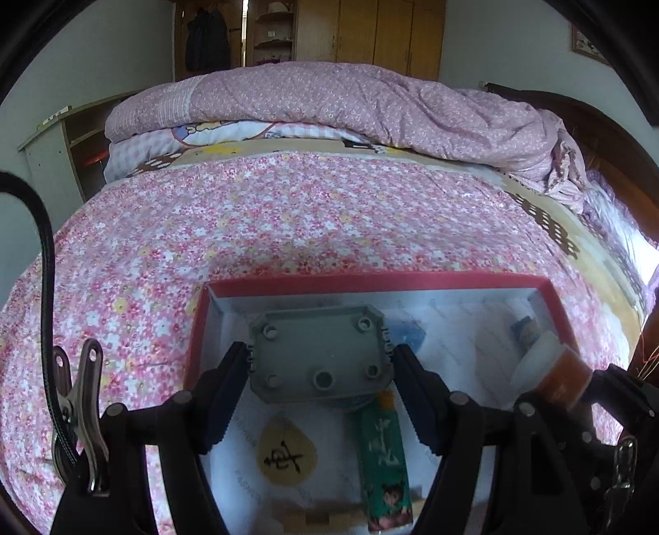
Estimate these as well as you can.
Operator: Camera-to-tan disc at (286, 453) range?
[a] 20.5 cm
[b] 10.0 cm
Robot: b
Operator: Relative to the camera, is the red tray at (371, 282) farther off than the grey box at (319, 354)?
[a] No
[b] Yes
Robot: b
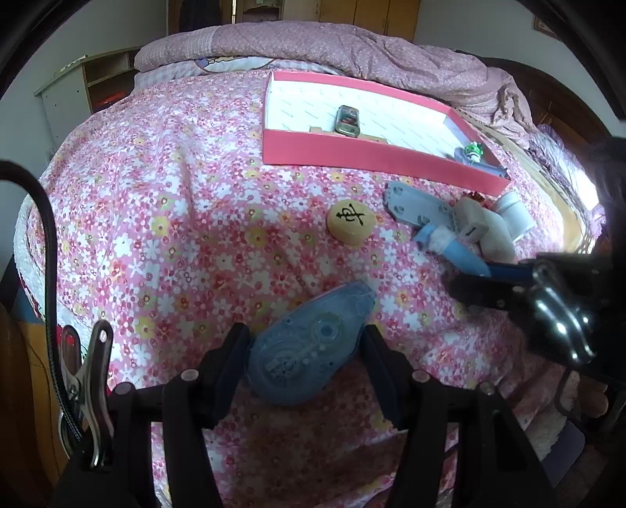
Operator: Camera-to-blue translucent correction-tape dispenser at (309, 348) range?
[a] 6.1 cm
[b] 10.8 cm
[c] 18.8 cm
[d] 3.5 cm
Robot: b
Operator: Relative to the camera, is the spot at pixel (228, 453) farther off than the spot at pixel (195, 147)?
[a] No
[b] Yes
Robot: a
